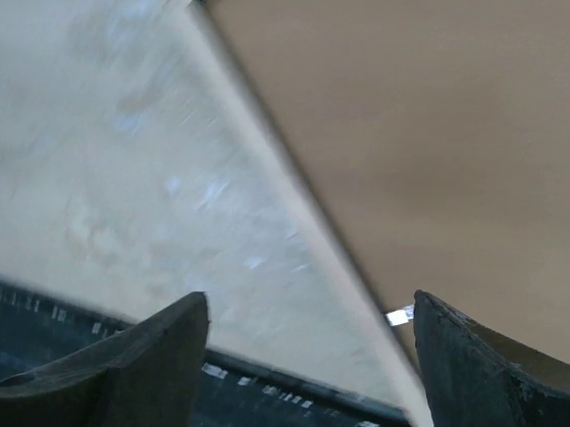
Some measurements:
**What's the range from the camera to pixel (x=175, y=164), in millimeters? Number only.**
280

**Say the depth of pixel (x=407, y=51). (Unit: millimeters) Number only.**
215

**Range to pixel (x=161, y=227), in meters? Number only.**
0.297

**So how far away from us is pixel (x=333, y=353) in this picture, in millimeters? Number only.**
273

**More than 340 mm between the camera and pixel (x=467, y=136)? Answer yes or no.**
no

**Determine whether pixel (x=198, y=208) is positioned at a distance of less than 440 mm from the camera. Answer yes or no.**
yes

